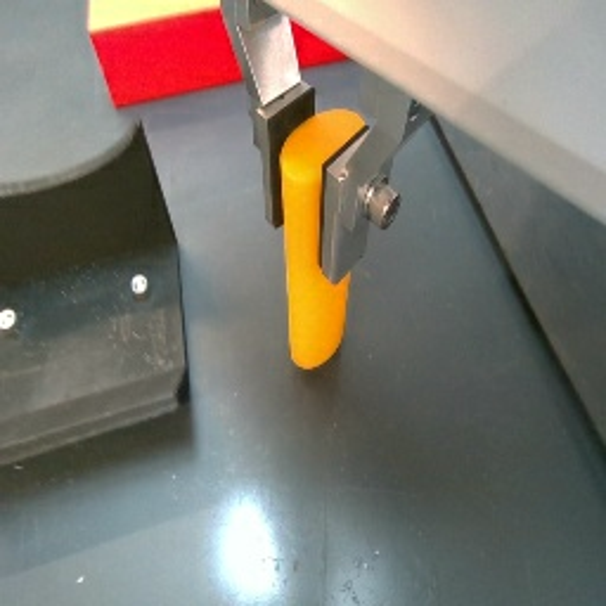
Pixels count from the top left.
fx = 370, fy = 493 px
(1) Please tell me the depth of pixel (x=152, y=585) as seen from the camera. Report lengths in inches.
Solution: Roughly 6.6 in
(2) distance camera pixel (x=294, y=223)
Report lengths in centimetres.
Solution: Roughly 14.5 cm
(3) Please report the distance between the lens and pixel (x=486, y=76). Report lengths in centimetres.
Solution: Roughly 6.3 cm
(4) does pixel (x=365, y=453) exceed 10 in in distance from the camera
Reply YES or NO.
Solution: NO
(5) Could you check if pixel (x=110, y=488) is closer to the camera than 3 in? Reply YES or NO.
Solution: NO
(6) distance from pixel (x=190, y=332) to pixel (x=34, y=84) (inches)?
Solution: Roughly 10.0 in
